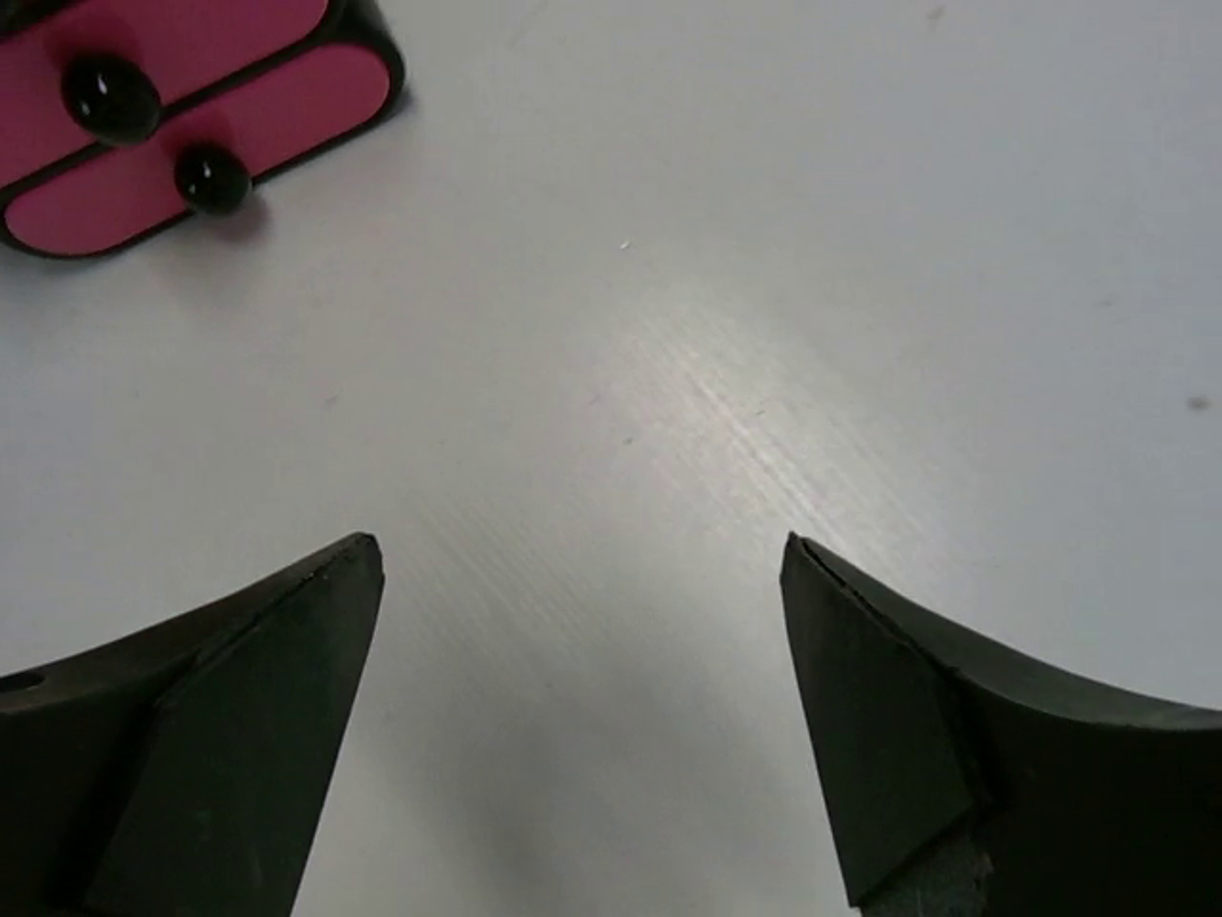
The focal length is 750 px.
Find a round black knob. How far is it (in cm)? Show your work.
Pixel: (109, 92)
Endpoints: (83, 127), (141, 68)
Size in the image = √((141 - 83)² + (127 - 68)²) = 83 px
Actual size ≈ 2.9 cm
Distance = focal length · actual size / size in the image = 750 · 2.9 / 83 = 26.2 cm
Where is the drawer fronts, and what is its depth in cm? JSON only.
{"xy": [172, 77], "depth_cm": 28.1}
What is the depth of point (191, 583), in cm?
34.3
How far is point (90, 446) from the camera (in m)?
0.357
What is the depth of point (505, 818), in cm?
31.8
